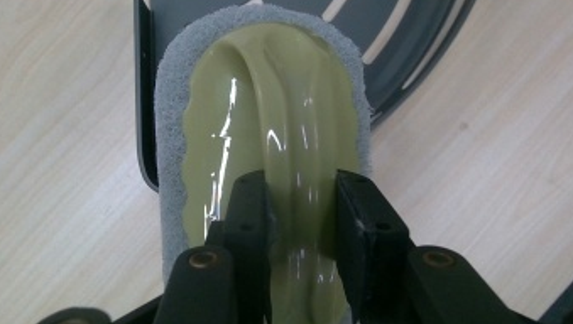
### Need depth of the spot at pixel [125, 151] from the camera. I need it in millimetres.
I'd say 244 millimetres.

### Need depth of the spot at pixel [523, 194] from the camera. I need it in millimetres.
I'd say 288 millimetres.

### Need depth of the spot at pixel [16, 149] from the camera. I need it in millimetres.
I'd say 233 millimetres.

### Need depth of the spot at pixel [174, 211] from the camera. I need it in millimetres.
I'd say 133 millimetres.

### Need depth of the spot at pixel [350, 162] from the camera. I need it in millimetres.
I'd say 128 millimetres.

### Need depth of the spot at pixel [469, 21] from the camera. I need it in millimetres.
I'd say 276 millimetres.

